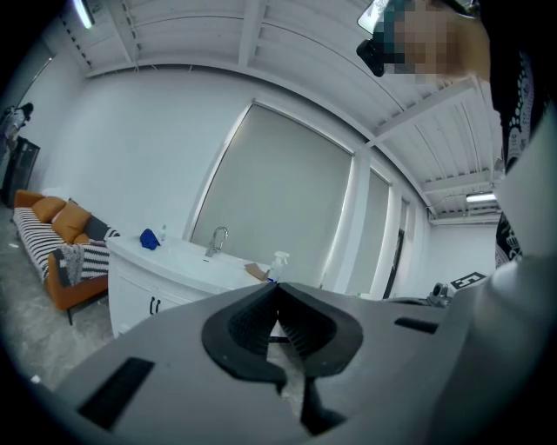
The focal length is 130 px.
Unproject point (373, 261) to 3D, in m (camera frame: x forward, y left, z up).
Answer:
(1.794, -1.586, -0.666)

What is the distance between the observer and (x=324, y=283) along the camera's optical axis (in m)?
1.502

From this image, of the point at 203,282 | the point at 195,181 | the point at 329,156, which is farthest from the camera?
the point at 329,156

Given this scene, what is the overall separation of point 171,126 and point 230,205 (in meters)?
1.029

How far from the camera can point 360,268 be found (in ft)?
5.569

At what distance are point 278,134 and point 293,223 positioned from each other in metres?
1.090

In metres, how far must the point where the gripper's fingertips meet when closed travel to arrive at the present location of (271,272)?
0.643

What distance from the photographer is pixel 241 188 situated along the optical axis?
1.273m

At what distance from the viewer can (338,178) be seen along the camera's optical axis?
1.649 m

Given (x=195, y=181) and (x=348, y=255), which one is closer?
(x=195, y=181)

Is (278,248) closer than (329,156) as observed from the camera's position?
Yes

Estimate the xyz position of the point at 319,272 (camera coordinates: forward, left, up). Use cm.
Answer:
(151.6, -54.0, -64.8)

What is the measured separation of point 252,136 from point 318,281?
1907mm

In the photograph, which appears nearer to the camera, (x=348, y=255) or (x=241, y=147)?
(x=241, y=147)

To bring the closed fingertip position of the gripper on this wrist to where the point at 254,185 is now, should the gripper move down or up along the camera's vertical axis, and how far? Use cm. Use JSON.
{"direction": "up", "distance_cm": 41.2}

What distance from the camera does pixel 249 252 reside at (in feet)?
4.173

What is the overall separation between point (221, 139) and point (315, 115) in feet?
4.049

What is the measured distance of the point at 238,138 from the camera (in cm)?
128.1

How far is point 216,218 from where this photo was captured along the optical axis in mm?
1193

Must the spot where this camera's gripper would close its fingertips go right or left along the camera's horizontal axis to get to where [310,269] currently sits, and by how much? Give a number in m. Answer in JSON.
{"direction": "right", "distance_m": 0.397}

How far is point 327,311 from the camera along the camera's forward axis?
0.054 meters

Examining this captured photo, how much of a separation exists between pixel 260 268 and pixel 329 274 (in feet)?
3.110

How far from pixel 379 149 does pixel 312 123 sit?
114.1 cm

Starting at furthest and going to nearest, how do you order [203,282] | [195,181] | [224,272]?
[195,181] → [224,272] → [203,282]

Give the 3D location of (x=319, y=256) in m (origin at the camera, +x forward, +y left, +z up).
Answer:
(1.520, -0.531, -0.446)

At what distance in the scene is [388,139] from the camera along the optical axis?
1.479m

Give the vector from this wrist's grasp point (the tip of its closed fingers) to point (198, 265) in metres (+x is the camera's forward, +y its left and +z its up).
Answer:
(0.673, 0.527, -0.252)
